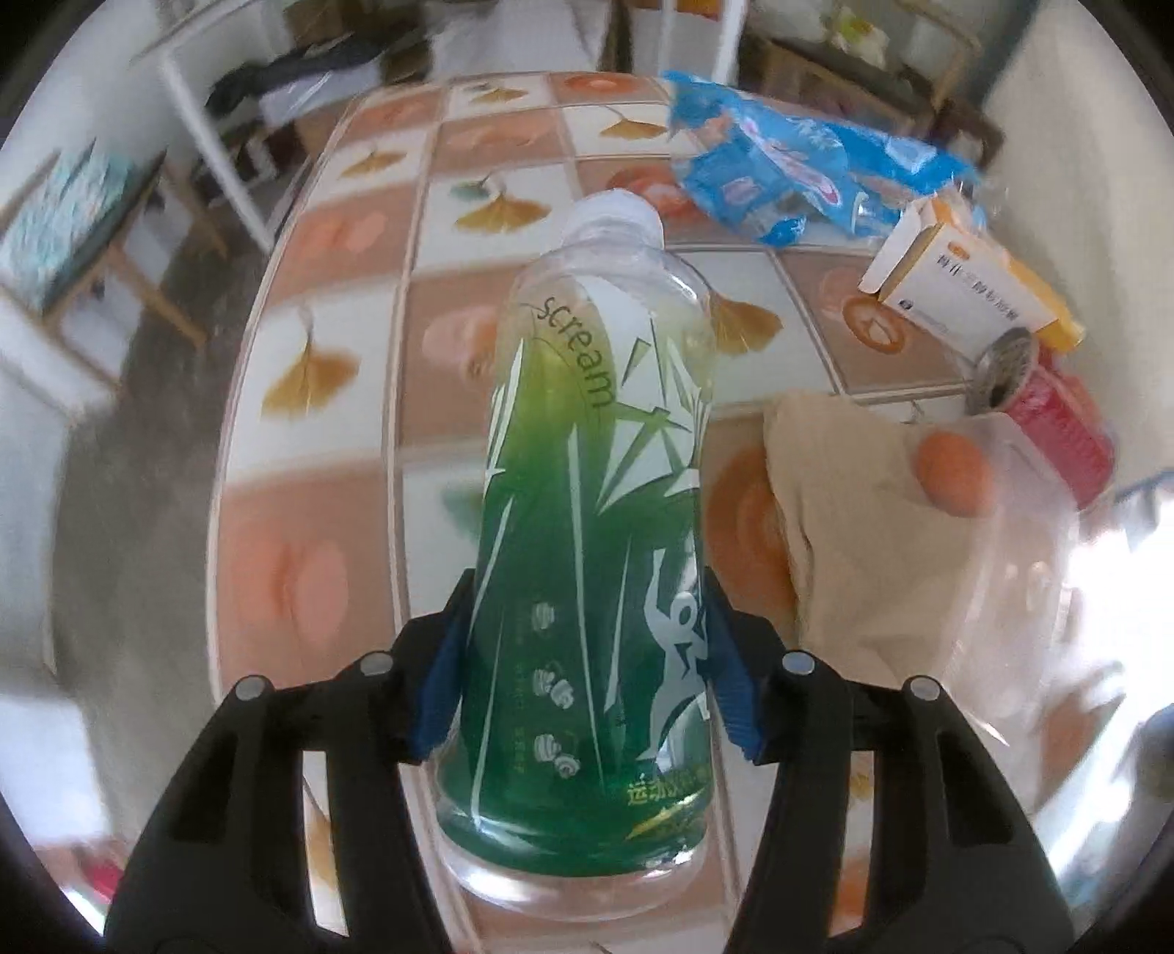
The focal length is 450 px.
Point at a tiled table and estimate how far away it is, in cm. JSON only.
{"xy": [317, 573], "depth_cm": 14.3}
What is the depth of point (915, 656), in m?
0.13
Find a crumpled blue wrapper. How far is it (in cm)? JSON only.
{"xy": [779, 182], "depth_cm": 20.2}
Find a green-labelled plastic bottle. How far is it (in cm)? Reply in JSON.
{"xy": [587, 441], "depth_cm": 10.4}
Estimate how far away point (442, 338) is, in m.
0.18
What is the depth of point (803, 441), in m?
0.17
